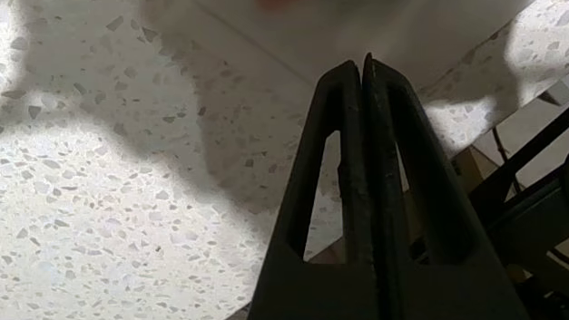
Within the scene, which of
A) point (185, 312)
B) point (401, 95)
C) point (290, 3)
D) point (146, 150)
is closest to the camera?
point (401, 95)

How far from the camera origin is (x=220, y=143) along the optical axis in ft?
0.58

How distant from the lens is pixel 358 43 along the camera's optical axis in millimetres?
153

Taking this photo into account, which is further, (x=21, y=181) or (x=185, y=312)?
(x=185, y=312)

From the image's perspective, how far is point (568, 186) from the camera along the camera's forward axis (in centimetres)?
30.5

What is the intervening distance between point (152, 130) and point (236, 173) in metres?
0.03

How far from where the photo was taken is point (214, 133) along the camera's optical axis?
17.3cm

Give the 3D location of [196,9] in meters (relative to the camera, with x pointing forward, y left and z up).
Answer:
(0.145, 0.022, 0.038)

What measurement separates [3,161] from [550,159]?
0.898 ft

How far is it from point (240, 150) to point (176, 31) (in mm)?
44

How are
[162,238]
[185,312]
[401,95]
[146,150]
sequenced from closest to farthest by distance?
1. [401,95]
2. [146,150]
3. [162,238]
4. [185,312]

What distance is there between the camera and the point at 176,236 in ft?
0.67

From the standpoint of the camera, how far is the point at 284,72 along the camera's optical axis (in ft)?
0.52

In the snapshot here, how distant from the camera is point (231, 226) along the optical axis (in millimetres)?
203

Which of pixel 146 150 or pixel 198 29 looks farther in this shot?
pixel 146 150

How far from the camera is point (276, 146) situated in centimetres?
17.9

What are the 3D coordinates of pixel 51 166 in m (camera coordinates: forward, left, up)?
(0.178, 0.069, -0.001)

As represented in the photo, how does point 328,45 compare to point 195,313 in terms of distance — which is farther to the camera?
point 195,313

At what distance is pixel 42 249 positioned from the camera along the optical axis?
0.20 m

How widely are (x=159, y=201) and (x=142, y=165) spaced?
16 mm

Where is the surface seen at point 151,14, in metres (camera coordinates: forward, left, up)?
(0.145, 0.033, 0.036)

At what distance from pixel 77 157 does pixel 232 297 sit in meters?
0.09

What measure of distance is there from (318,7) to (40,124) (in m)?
0.08
